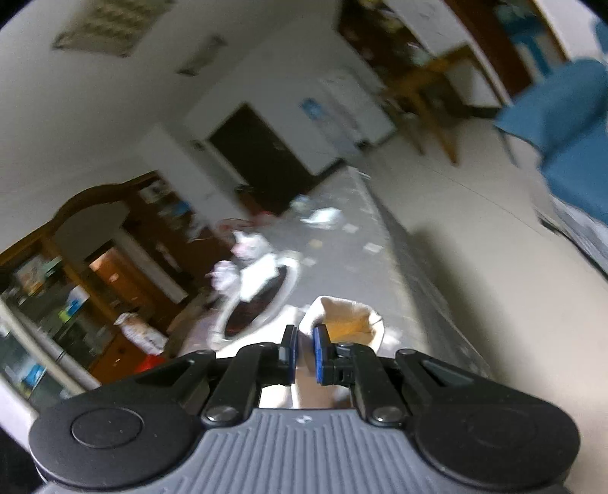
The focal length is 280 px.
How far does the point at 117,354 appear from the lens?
1936 millimetres

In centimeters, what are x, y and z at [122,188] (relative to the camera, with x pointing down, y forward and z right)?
(-101.4, 318.8, -246.2)

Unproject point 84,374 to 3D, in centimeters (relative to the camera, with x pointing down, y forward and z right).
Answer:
(75.1, 135.9, -147.1)

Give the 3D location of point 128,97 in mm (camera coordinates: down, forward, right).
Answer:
(-1872, 2317, -1976)

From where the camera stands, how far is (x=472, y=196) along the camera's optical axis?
4.565ft

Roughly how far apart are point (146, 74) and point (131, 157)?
1558 mm

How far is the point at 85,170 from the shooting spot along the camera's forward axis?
264.1 cm

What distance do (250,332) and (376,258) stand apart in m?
0.253

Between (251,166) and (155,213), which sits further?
(251,166)

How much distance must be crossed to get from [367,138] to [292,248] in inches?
157.87

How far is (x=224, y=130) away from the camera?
164.86 inches

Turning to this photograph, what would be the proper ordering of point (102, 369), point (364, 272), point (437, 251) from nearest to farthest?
point (364, 272)
point (437, 251)
point (102, 369)

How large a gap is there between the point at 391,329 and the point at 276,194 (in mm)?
4585

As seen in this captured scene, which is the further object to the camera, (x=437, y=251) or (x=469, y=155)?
(x=469, y=155)

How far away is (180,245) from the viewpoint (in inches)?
154.36

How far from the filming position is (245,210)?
14.236ft

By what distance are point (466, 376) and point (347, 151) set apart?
4.684 m

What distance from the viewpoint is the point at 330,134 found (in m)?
4.245

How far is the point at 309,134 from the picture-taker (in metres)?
4.237

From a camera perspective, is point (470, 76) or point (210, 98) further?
point (210, 98)

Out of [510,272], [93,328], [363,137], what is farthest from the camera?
[363,137]

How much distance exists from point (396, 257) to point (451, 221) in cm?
124.0

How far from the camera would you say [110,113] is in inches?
89.39
